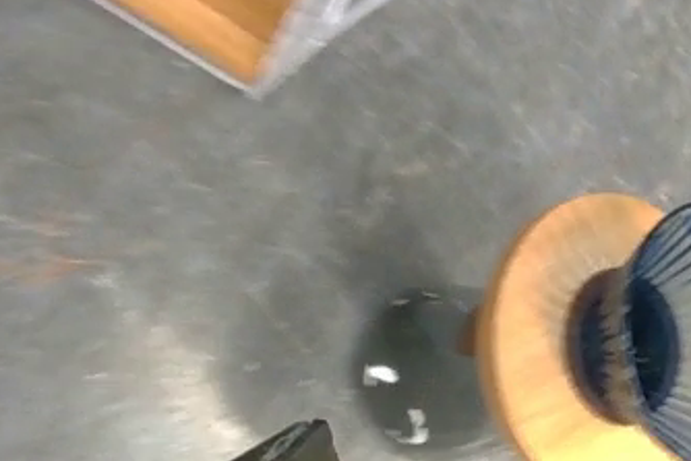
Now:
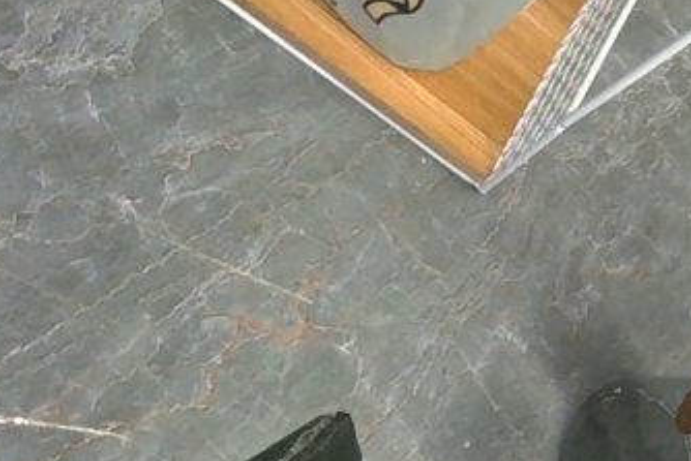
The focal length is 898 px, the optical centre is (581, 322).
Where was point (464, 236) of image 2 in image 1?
[235, 147]
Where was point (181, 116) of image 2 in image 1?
out of view
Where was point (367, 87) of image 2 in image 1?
out of view
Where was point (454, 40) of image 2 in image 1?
out of view
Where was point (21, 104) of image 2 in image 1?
out of view
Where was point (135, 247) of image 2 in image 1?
out of view
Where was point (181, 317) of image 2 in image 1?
out of view
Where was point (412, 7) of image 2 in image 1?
out of view
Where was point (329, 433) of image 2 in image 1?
on the gripper
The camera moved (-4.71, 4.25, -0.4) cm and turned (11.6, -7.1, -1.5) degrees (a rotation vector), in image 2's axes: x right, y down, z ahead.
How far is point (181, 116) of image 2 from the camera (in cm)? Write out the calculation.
In image 1: out of view, so can't triangulate
Estimated depth ≈ 36.4 cm
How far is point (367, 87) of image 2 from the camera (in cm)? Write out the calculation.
In image 1: out of view, so can't triangulate
Estimated depth ≈ 40.5 cm
